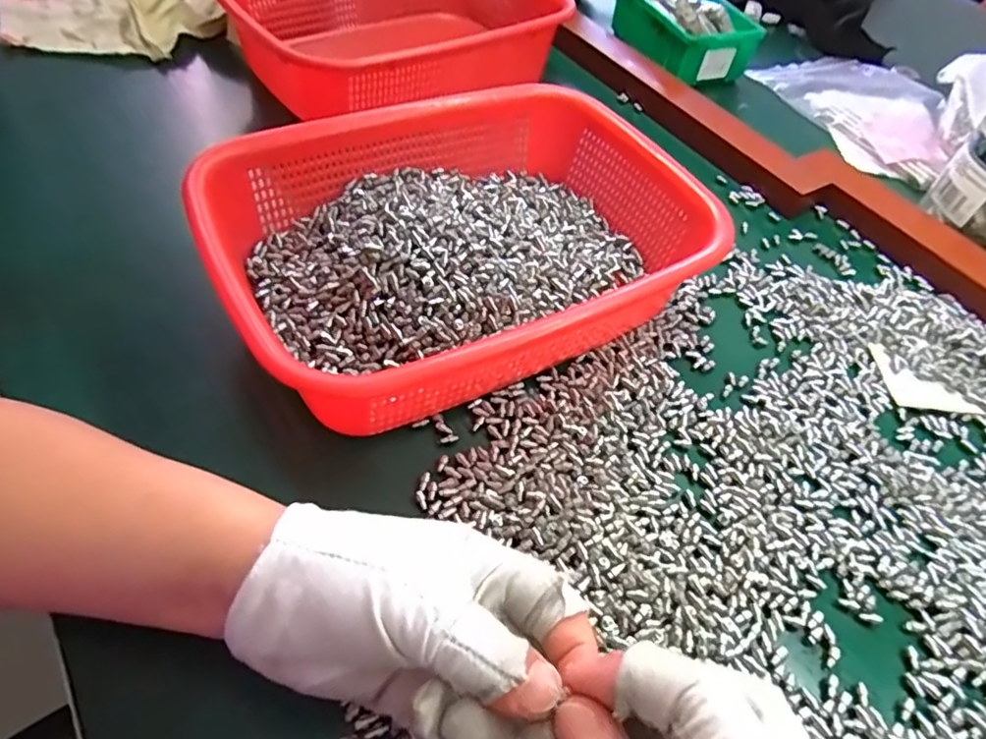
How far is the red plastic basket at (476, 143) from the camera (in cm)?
36.8
